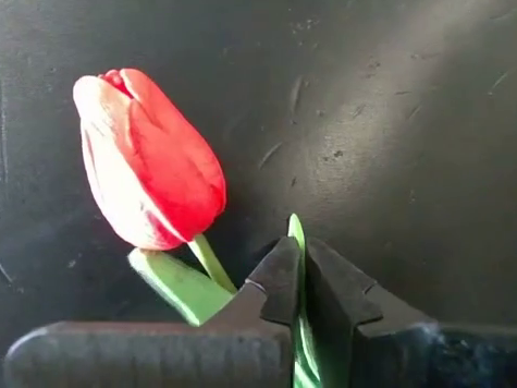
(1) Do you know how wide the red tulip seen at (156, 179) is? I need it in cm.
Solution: Probably around 3.0 cm.
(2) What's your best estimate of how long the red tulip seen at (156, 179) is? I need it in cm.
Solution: close to 4.7 cm
